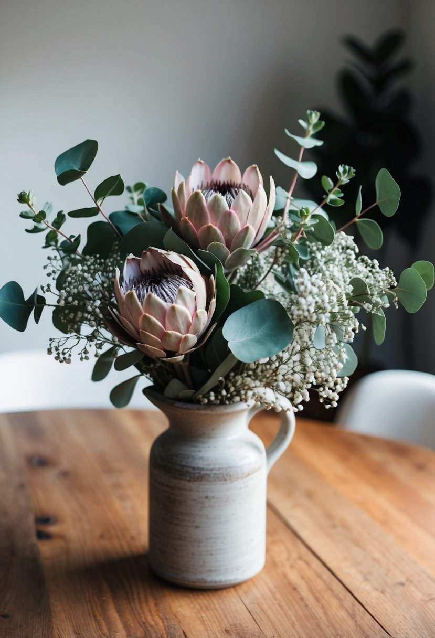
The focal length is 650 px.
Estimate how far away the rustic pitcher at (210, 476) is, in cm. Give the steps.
Edge pixels: (219, 406), (219, 588)
Physical span ≈ 20.7 cm
Span in the image = 588 - 406 = 182 px
Distance from the camera = focal length * physical span / span in the image = 650 * 20.7 / 182 = 73.9 cm
